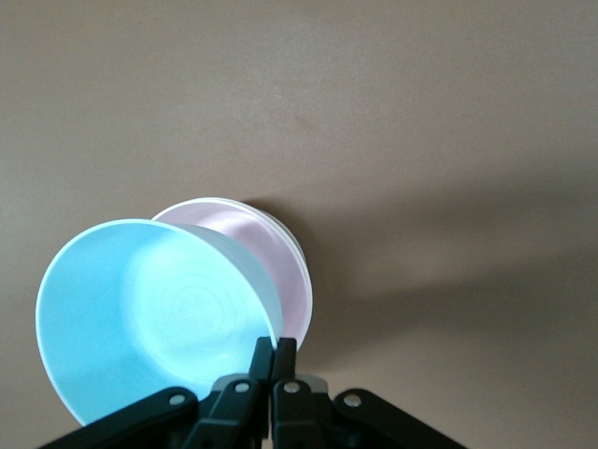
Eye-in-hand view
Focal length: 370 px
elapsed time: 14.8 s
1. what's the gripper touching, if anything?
the rim of the light blue container
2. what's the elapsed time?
The elapsed time is 14.8 s.
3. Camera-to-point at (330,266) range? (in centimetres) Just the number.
25.9
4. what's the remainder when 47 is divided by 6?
5
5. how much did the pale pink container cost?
Can't tell its price from a photo.
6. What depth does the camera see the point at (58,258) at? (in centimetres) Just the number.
16.4
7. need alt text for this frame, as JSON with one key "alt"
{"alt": "Black gripper fingers at a light blue round container, with a pale pink one behind it on a plain brownish surface"}
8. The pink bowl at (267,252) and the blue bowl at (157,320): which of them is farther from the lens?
pink bowl
